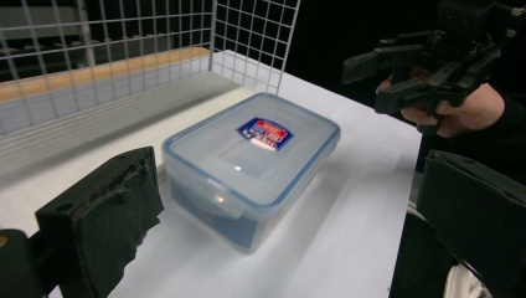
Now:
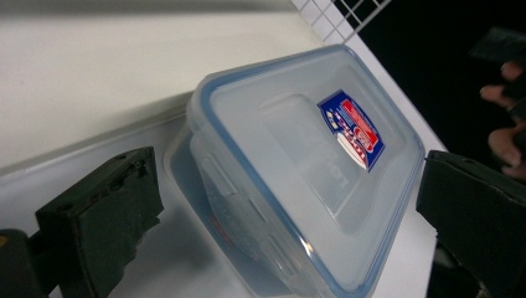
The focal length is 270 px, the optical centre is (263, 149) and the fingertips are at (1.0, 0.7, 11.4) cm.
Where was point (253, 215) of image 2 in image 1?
[204, 189]
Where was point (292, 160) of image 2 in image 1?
[219, 158]
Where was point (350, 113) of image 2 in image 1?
[262, 126]
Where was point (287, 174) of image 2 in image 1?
[216, 164]
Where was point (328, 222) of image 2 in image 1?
[245, 179]
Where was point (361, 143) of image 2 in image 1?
[271, 138]
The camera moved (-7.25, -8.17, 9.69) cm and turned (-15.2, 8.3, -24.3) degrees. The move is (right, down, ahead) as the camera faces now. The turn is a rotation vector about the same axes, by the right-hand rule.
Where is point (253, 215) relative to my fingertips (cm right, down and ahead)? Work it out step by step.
Same point in image 1: (204, 189)
Lens distortion: small
With the camera's turn undone = (204, 189) rotated by (15.2, -8.3, 24.3) degrees = (165, 81)
Shift in y = 81 - 215 = -134 px
Pixels from centre = 81 - 149 = -68 px
Depth = (focal length · move down - pixels from centre · move ahead) / shift = (270 · (-8.17) - (-68) · 9.69) / (-134) = (-2205.9 - (-658.92)) / (-134) = -1546.98 / (-134) = 11.5 cm
Right of the camera = (x - centre x) · depth / focal length = (253 - 263) · 11.5 / 270 = -0.4 cm
Down from the camera = (y - centre y) · depth / focal length = (215 - 149) · 11.5 / 270 = 2.8 cm
From the fingertips = (right, down, depth) - fingertips = (-0.4, 2.8, 11.5) - (1.0, 0.7, 11.4) = (-1.4, 2.1, 0.1) cm
Between the fingers? no
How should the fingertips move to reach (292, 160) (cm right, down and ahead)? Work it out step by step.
Same point in image 1: (219, 158)
Lens distortion: small
With the camera's turn undone = (219, 158) rotated by (15.2, -8.3, 24.3) degrees = (192, 57)
Shift in y = 57 - 160 = -103 px
Pixels from centre = 57 - 149 = -92 px
Depth = (focal length · move down - pixels from centre · move ahead) / shift = (270 · (-8.17) - (-92) · 9.69) / (-103) = (-2205.9 - (-891.48)) / (-103) = -1314.42 / (-103) = 12.8 cm
Right of the camera = (x - centre x) · depth / focal length = (292 - 263) · 12.8 / 270 = 1.4 cm
Down from the camera = (y - centre y) · depth / focal length = (160 - 149) · 12.8 / 270 = 0.5 cm
From the fingertips = (right, down, depth) - fingertips = (1.4, 0.5, 12.8) - (1.0, 0.7, 11.4) = (0.4, -0.2, 1.4) cm
Between the fingers? maybe
